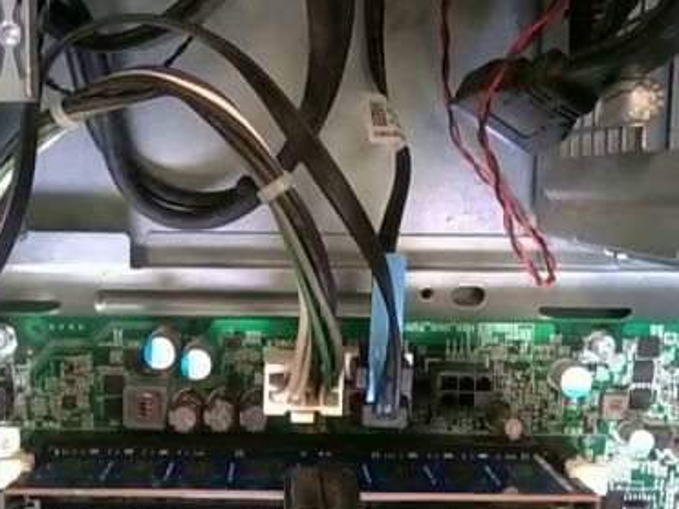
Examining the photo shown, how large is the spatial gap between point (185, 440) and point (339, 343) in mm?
65

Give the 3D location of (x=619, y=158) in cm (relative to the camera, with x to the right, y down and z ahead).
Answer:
(5.5, -1.9, 15.0)

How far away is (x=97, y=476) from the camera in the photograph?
0.576ft

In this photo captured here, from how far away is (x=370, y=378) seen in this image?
0.175 meters

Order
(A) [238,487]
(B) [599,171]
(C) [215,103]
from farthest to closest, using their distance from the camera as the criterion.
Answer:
1. (A) [238,487]
2. (B) [599,171]
3. (C) [215,103]

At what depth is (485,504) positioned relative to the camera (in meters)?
0.182

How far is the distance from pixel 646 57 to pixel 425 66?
7.8cm

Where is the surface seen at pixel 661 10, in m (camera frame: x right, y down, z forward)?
(0.049, -0.038, 0.116)

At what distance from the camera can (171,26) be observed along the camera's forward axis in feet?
0.479

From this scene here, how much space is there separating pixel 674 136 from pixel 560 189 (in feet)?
0.177

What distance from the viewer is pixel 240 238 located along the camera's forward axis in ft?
0.646

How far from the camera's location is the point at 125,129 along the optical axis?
0.193 m

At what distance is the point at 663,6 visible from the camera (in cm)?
11.6

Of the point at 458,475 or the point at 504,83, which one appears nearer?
the point at 504,83

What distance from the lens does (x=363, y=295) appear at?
0.187 meters

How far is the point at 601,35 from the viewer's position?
0.148m

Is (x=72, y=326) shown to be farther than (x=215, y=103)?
Yes

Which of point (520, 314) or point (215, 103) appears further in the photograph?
point (520, 314)

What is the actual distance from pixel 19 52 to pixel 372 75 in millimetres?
93

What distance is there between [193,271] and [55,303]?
3.8cm

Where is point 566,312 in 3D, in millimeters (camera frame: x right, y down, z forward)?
(61, 16, 203)

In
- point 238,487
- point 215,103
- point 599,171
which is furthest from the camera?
point 238,487

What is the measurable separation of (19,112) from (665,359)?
184 mm
